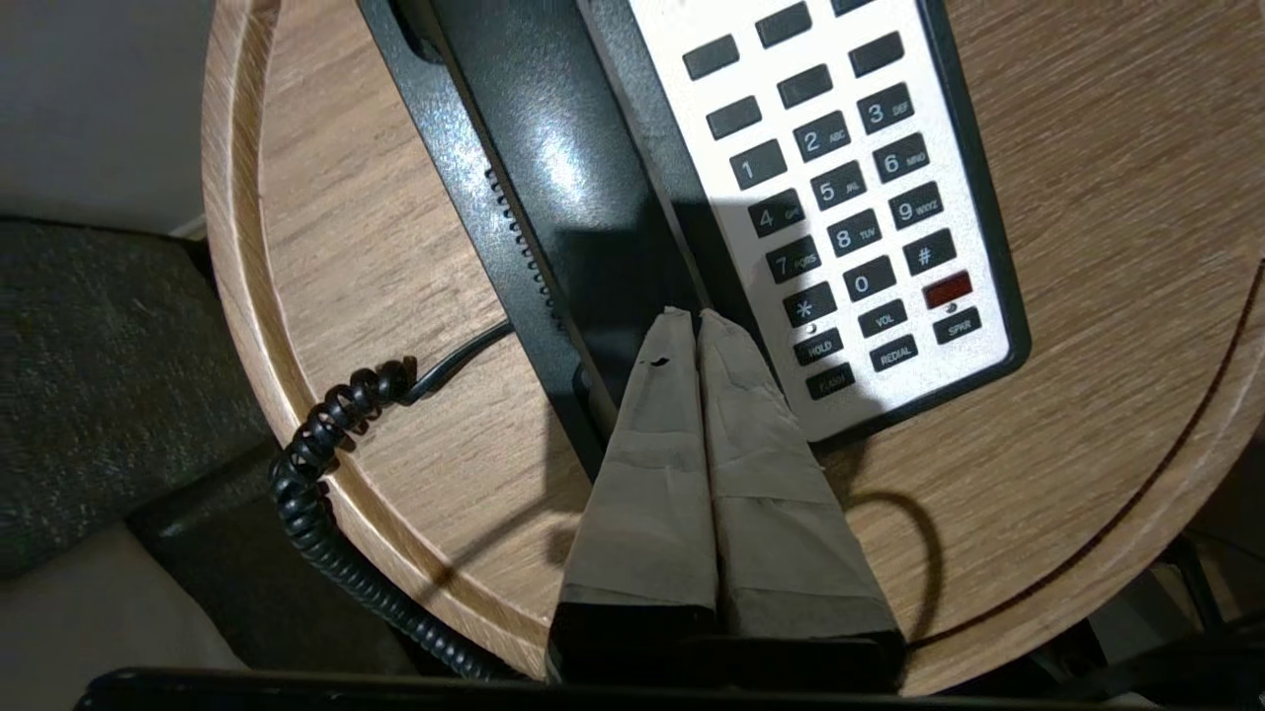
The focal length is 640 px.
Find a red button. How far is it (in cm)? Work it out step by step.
Pixel: (951, 287)
Edges: (925, 299), (969, 280)
Size in pixels = √((969 − 925)² + (299 − 280)²) = 48 px
Physical size ≈ 1.6 cm
Distance from the camera = focal length × physical size ÷ size in pixels = 640 × 1.6 ÷ 48 = 21.3 cm
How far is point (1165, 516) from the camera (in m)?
0.24
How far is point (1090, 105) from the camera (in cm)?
23.5
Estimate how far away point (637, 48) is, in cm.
18.8
